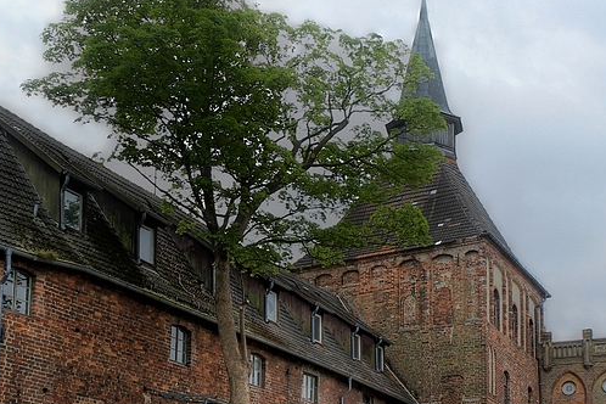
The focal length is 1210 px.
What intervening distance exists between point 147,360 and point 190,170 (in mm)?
3913

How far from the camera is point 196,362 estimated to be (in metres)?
26.0

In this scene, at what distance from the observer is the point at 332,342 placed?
3510cm

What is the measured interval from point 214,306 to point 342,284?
16013 millimetres

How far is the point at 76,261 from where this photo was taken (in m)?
22.3

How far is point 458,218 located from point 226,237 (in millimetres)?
18327

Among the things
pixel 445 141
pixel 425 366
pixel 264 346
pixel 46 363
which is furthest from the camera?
pixel 445 141

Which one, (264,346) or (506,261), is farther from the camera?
(506,261)

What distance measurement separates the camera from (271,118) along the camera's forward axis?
77.1 ft

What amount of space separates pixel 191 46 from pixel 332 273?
827 inches

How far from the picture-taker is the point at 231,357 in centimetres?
2375

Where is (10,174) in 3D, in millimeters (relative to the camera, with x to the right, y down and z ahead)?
(-5571, -521, 22924)

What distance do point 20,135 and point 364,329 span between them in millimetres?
16592

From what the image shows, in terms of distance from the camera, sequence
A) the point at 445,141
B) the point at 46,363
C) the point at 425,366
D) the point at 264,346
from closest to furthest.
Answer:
the point at 46,363 < the point at 264,346 < the point at 425,366 < the point at 445,141

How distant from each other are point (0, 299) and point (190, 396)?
6.10 m

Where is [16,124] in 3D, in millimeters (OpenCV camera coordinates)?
(-6149, -1658, 25842)

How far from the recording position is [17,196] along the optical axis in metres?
22.6

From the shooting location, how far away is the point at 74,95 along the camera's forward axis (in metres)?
23.7

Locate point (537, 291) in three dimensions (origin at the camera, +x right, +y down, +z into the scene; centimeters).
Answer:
(874, 334, 4505)

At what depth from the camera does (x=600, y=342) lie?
44032mm

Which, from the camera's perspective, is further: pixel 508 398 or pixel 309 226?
pixel 508 398

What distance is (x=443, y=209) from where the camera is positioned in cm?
4187

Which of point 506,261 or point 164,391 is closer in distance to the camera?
point 164,391
